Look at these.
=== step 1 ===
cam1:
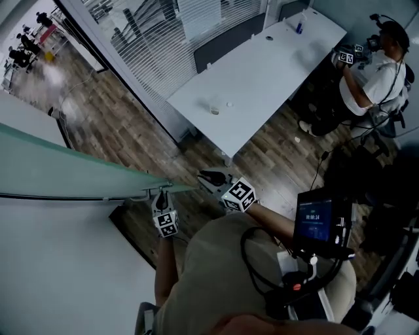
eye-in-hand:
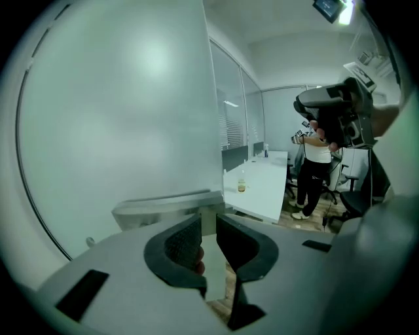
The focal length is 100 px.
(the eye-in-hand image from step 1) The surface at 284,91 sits 1.60 meters from the camera.
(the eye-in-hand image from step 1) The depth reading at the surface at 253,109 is 1.53 meters.
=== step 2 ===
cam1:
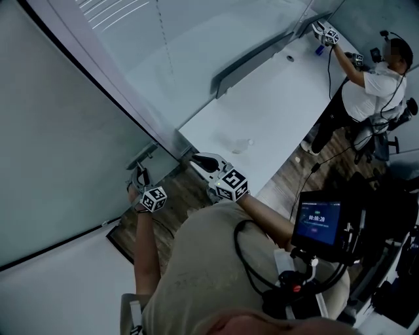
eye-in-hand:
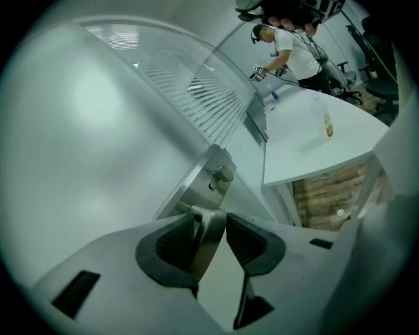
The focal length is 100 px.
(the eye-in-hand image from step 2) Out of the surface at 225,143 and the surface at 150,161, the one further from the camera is the surface at 225,143.
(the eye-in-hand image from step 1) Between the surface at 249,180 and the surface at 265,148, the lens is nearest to the surface at 249,180.
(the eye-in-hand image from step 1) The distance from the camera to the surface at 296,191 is 1.61 meters.
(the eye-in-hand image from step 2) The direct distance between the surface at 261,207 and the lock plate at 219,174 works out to 0.32 meters.
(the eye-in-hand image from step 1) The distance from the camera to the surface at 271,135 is 2.10 meters.
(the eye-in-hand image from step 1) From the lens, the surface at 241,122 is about 1.24 meters away.
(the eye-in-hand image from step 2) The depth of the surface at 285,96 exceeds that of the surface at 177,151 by 0.69 meters.
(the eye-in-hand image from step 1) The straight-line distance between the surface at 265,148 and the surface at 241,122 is 0.65 meters.
